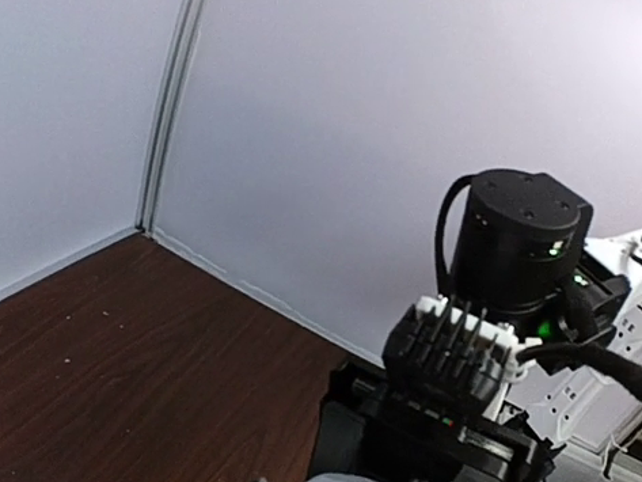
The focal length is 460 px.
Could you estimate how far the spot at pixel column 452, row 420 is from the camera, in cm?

16.8 cm, roughly.

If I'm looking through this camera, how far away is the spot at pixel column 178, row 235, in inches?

It's roughly 34.7 in from the lens.

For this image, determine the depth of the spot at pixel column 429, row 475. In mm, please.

It's 165 mm away.

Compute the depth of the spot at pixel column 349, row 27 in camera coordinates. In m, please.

I'd say 0.641 m.

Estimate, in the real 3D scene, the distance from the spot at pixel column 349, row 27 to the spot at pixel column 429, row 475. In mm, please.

They're about 633 mm apart.

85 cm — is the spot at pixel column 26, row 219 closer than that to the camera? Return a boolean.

true

